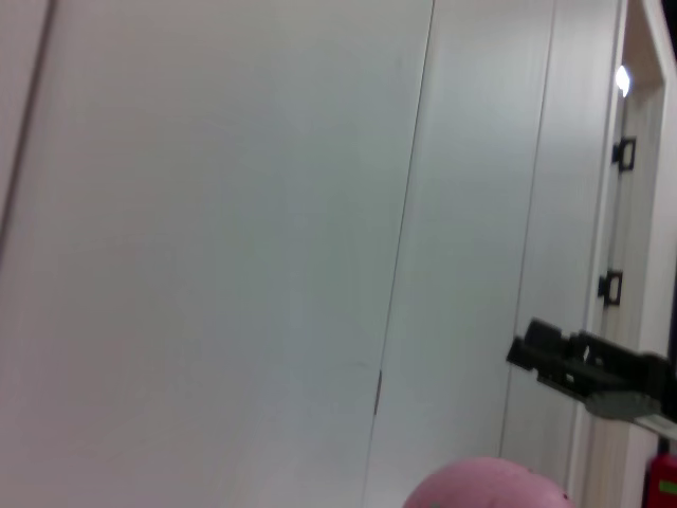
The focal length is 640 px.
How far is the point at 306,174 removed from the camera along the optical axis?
1.641 feet

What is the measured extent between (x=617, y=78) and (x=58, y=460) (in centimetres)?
107.3

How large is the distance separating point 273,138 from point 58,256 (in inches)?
7.10

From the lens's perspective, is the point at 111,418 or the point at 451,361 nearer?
the point at 111,418

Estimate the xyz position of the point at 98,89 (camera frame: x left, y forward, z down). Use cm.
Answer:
(12.9, 36.1, -9.3)

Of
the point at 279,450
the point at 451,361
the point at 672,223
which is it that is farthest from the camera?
the point at 672,223

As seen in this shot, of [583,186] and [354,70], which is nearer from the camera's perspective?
[354,70]

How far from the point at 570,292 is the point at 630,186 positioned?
1.423 feet

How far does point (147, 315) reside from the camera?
15.65 inches

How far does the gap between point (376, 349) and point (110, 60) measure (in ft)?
1.140

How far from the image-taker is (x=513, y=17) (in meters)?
0.767

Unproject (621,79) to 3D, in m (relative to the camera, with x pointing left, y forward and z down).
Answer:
(-0.563, 1.265, -0.344)

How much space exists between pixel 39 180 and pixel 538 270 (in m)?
0.732

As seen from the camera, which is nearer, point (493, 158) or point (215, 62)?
point (215, 62)

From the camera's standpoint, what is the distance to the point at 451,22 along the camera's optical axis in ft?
2.152

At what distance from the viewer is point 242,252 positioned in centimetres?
45.5

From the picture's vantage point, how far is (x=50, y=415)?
355mm

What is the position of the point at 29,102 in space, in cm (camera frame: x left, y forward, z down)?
(15.4, 33.2, -7.9)

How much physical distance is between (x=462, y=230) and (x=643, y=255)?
0.772 metres

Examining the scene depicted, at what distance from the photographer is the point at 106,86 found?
0.364 metres

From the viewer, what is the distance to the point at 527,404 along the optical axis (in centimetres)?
92.2

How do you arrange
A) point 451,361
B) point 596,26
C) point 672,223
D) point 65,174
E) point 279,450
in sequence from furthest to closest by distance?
point 672,223
point 596,26
point 451,361
point 279,450
point 65,174

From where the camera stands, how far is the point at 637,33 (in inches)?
48.23
